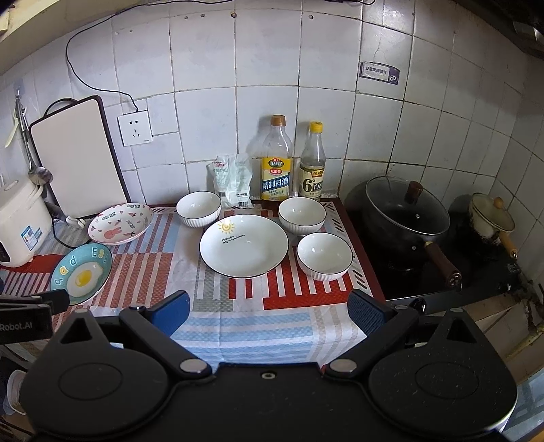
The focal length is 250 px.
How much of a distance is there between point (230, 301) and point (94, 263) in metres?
0.38

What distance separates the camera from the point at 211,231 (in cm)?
59.8

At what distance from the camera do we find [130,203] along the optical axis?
68.0 cm

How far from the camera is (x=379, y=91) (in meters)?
0.53

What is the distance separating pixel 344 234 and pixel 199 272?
37.5cm

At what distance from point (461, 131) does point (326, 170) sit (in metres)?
0.51

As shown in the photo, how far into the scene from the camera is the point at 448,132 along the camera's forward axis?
60.7cm

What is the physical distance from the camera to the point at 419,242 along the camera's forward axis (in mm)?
497

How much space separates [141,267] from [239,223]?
0.27m

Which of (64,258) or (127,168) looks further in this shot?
(127,168)

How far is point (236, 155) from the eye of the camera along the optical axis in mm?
649

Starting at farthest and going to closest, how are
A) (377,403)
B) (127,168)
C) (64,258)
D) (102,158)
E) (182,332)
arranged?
(127,168), (102,158), (64,258), (182,332), (377,403)

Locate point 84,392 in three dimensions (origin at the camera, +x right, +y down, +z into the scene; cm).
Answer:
(-4.2, 3.6, 3.8)

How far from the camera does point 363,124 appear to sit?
1.982ft

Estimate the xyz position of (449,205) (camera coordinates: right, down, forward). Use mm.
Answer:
(737, -119, 815)

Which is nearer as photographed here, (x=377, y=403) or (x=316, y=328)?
(x=377, y=403)

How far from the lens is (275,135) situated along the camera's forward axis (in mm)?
588
